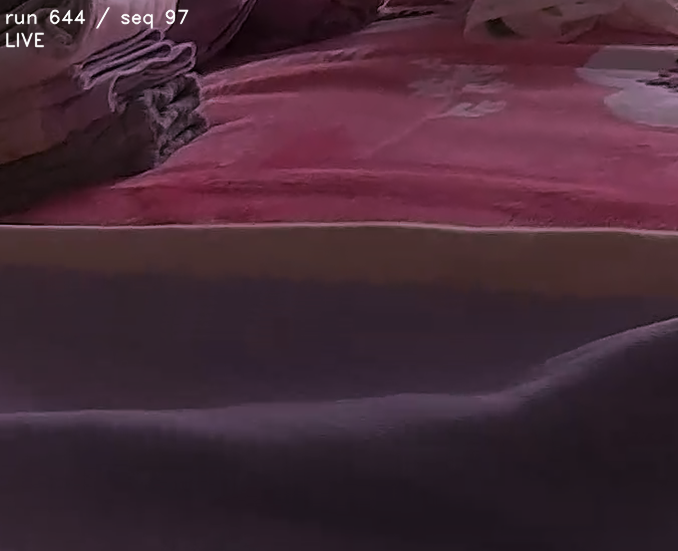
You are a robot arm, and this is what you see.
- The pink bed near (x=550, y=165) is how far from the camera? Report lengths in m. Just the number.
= 0.340
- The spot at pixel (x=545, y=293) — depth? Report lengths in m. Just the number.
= 0.184
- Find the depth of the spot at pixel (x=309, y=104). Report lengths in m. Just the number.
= 0.514
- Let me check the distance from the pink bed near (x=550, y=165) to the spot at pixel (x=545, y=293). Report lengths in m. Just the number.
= 0.173
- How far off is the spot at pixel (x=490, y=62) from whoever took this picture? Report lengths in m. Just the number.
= 0.541
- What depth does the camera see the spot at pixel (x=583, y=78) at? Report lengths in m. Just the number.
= 0.477
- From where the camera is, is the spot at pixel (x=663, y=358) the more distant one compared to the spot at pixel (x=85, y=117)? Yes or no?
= no
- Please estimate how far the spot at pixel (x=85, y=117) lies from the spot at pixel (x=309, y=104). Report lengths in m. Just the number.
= 0.156
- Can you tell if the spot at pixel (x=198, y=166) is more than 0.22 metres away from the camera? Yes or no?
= yes
